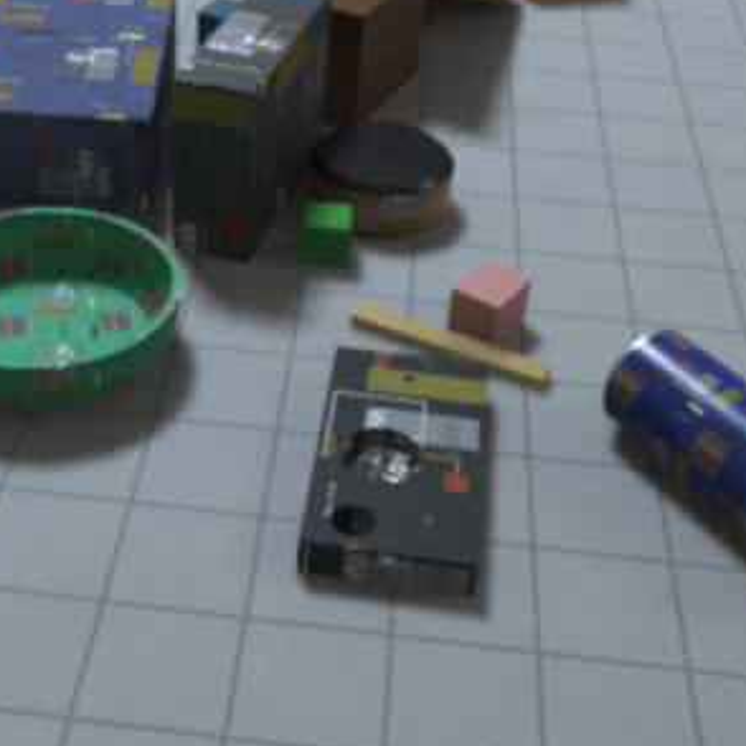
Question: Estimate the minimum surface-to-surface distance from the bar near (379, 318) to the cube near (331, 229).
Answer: 4.1cm

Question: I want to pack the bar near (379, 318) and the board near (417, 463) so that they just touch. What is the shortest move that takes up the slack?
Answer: 1.6cm

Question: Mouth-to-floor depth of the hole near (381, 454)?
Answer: 1.1cm

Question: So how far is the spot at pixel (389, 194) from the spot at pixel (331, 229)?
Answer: 4.6cm

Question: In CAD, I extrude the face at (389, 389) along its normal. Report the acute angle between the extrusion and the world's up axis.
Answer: 0°

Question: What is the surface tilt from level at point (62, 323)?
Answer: 0°

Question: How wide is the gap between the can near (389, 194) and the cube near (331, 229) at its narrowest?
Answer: 0.8cm

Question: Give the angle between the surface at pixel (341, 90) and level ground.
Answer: 90°

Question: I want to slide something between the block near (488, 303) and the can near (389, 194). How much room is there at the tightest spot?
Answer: 7.0cm

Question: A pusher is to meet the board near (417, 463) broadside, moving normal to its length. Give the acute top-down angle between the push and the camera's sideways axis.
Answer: 2°

